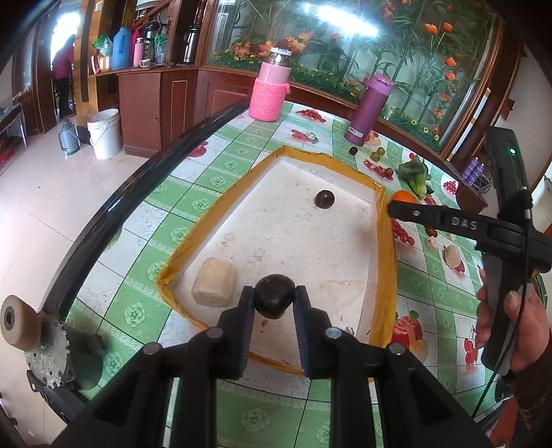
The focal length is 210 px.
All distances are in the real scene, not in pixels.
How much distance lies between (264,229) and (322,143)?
0.324 metres

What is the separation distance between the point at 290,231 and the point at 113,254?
0.204m

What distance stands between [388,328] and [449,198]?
69.5 cm

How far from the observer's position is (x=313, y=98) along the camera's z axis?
1056 millimetres

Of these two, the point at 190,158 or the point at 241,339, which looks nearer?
the point at 241,339

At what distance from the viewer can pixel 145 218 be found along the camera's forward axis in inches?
8.34

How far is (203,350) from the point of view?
0.067 m

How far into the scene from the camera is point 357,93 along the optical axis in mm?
1020

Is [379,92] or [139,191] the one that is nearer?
[139,191]

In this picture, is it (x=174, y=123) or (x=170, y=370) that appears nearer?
(x=170, y=370)

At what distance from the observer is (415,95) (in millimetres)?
928

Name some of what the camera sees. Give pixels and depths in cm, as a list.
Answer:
- tray (388, 241): 23.0 cm
- round orange tangerine (404, 196): 18.9 cm

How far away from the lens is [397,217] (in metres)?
0.187

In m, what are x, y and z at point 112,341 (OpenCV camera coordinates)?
(-0.137, 0.090, 0.127)

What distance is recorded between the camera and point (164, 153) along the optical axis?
28.6 cm

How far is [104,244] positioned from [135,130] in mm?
1567

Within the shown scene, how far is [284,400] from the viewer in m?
0.138

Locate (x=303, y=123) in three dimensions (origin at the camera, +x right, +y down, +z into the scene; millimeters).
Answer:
(84, -311, 513)
